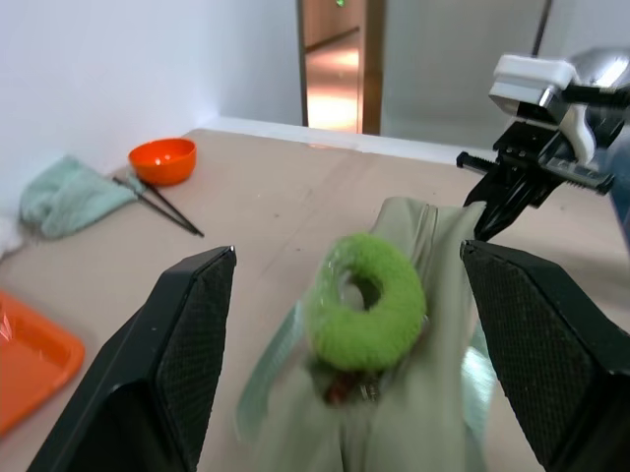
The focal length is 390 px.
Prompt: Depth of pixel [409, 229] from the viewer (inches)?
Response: 10.4

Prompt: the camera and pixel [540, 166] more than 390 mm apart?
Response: Nope.

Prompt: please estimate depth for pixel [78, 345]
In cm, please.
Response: 34.5

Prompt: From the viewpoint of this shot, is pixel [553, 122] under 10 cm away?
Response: Nope.

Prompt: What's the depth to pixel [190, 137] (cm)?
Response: 79.8

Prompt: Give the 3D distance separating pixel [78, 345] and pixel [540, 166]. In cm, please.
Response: 40.9

